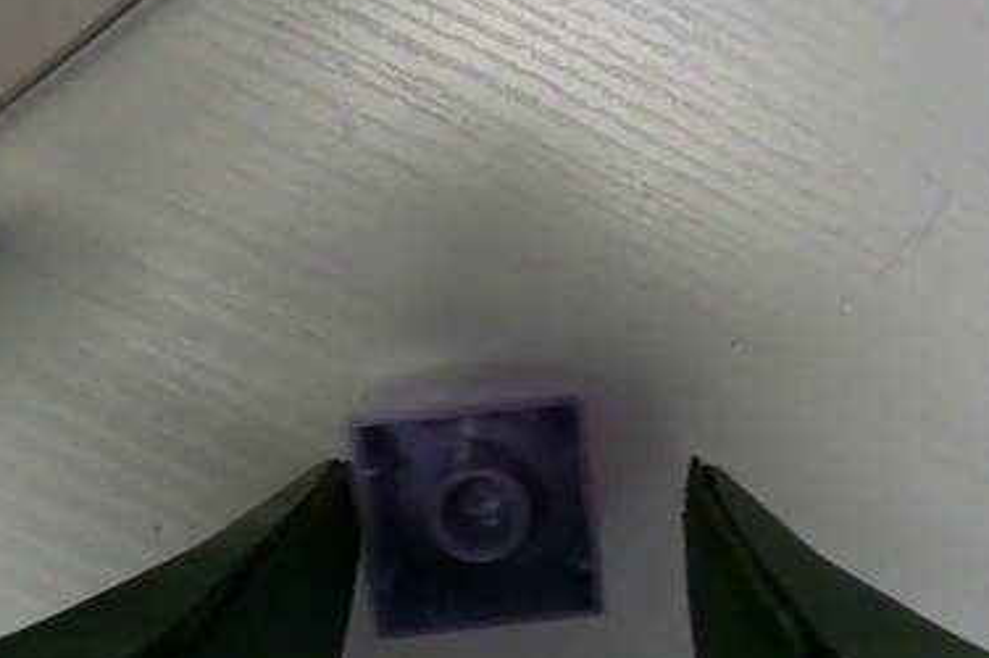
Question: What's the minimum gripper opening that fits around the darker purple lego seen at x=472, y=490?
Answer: ~3 centimeters

